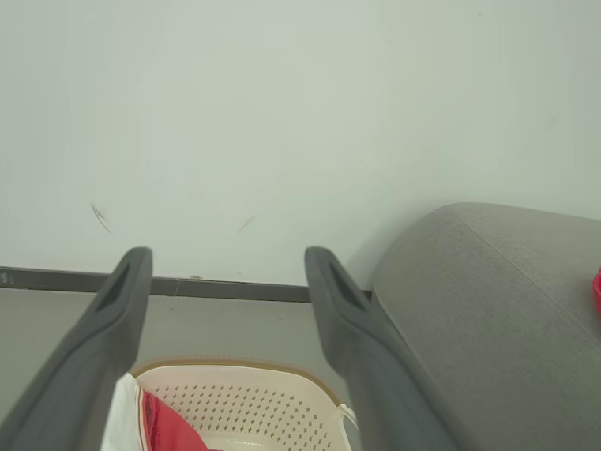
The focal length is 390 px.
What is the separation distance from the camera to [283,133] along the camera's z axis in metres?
0.60

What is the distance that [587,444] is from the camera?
0.47m

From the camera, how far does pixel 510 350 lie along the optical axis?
1.831 feet

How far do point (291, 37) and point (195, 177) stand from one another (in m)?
0.25

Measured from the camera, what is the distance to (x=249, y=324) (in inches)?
29.49

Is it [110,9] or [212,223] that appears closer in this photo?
[110,9]

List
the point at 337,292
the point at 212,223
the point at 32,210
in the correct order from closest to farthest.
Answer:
the point at 337,292, the point at 32,210, the point at 212,223

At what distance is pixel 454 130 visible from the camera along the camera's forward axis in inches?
27.62

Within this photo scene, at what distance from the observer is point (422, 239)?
0.72 meters

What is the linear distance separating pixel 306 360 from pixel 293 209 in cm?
27.8

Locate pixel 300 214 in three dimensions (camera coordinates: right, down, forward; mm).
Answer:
(-1, -20, 719)

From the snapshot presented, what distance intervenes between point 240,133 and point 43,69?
0.28 m

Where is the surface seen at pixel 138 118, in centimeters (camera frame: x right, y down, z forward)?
(-22.9, -15.2, 51.6)

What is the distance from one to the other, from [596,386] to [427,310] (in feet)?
0.78

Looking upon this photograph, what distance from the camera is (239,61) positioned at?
513 mm

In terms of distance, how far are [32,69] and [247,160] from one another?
32.7 cm

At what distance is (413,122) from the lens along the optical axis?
2.175ft

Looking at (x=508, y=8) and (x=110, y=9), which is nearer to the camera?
(x=110, y=9)

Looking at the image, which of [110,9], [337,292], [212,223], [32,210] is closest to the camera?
[337,292]

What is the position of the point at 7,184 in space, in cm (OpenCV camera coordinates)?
(-43.3, -5.9, 50.9)

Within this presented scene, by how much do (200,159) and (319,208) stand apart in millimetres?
242

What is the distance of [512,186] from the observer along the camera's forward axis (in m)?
0.83

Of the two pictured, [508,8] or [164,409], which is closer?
[164,409]
